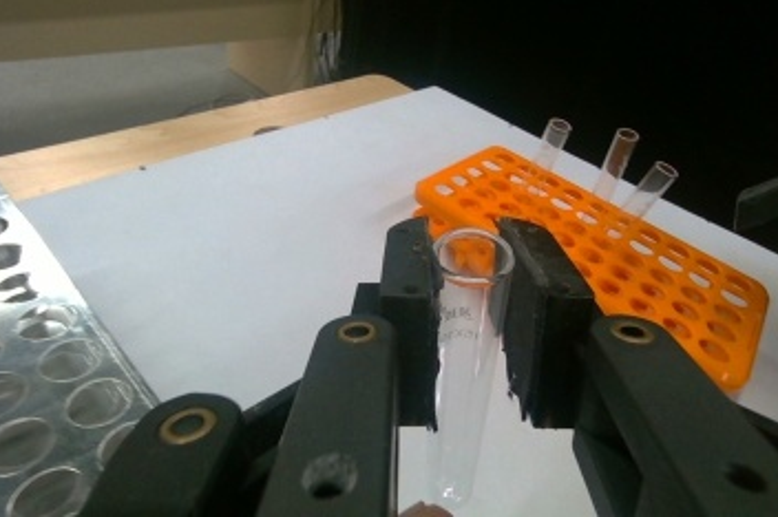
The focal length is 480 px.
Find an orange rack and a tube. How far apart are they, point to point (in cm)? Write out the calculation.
Orange rack: pixel (657, 281), depth ≈ 32.5 cm
Tube: pixel (471, 252), depth ≈ 9.9 cm
Offset in the image plane ≈ 15.4 cm
Depth offset = 32.5 − 9.9 = 22.6 cm
Distance = √(offset in the image plane² + depth offset²) = √(15.4² + 22.6²) = 27.3 cm
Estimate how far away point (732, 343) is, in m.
0.291
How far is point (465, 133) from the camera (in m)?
0.555
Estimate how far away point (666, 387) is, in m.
0.062
